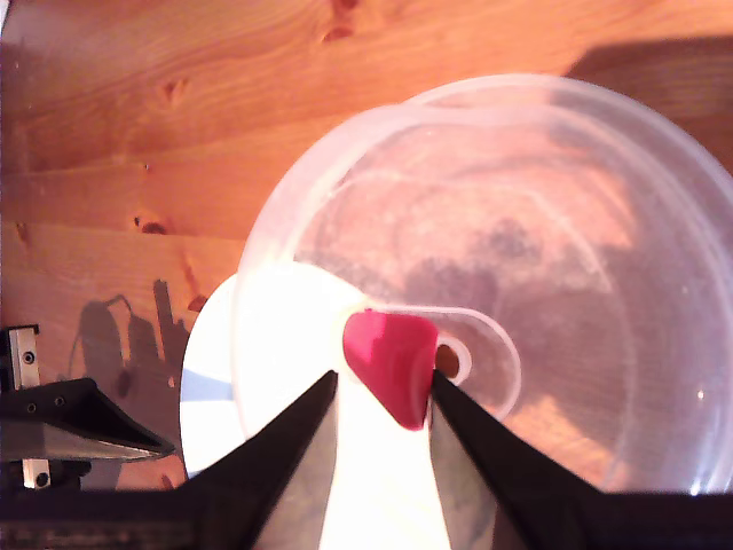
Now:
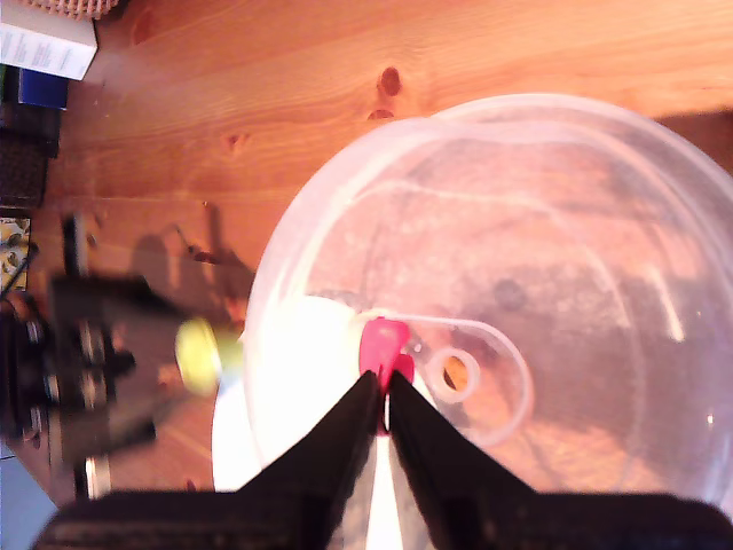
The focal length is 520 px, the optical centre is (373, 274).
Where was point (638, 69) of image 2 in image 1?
out of view
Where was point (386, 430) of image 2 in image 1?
moved
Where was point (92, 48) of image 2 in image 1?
[5, 2]
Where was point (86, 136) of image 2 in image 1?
[13, 106]
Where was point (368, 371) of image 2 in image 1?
moved
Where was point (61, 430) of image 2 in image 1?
out of view
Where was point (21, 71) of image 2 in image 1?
out of view
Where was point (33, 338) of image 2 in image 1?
out of view
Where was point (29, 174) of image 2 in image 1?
out of view
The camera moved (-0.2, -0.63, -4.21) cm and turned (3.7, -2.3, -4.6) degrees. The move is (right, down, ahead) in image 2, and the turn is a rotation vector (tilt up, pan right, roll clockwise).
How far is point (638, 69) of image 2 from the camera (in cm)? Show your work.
Same point in image 1: out of view, so can't triangulate
Depth ≈ 20.0 cm
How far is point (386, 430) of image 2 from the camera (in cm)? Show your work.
Same point in image 1: it moved, so can't triangulate
Depth ≈ 11.9 cm
